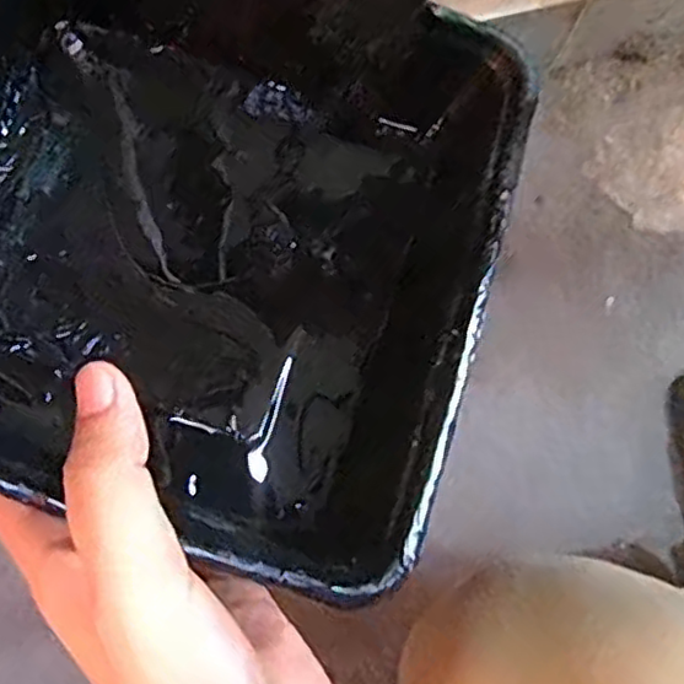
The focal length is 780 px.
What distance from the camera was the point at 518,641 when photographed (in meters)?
0.23

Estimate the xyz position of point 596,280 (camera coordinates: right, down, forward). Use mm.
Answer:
(217, -55, 717)

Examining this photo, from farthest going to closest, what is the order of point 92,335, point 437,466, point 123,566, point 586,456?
1. point 586,456
2. point 92,335
3. point 437,466
4. point 123,566

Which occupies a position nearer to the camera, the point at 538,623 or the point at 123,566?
the point at 123,566

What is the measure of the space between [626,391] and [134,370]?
0.52m

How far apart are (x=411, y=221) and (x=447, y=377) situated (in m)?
0.10

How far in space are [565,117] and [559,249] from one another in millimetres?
132

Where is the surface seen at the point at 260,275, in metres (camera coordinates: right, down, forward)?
(-0.032, -0.026, 0.299)

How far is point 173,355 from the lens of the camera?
0.931 ft

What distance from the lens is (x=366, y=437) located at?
0.29m

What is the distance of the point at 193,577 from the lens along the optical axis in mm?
198

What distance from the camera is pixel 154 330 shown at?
0.28 metres

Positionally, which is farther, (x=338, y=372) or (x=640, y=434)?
(x=640, y=434)

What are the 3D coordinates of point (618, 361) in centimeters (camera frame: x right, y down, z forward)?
(23.0, 1.5, 70.2)

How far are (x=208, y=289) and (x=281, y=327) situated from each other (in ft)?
0.10

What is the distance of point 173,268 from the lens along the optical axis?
0.961 feet

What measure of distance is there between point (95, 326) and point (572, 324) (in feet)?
1.68

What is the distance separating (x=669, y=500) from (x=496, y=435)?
0.15 meters

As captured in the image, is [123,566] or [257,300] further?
[257,300]

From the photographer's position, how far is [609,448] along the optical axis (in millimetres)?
682

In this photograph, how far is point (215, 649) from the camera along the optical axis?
0.19 m

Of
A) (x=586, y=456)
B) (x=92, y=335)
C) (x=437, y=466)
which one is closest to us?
(x=437, y=466)

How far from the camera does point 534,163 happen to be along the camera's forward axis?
73.6 cm
